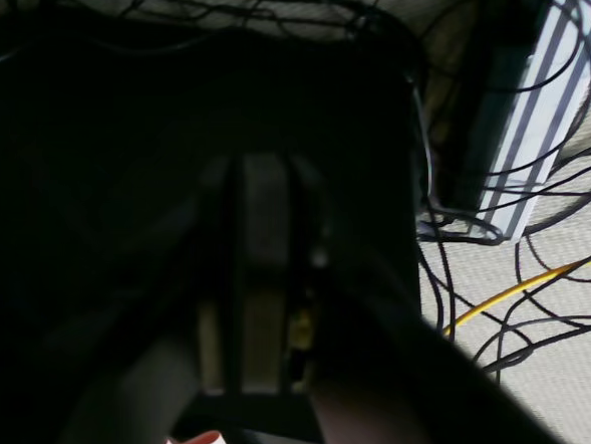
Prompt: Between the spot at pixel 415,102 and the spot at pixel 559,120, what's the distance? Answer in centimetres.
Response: 13.8

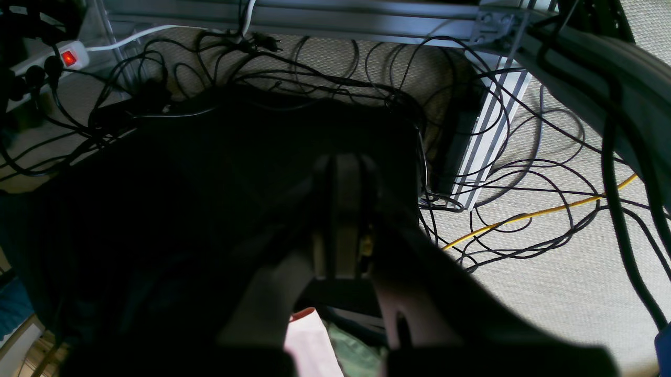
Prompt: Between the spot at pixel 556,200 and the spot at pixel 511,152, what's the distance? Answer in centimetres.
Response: 16.9

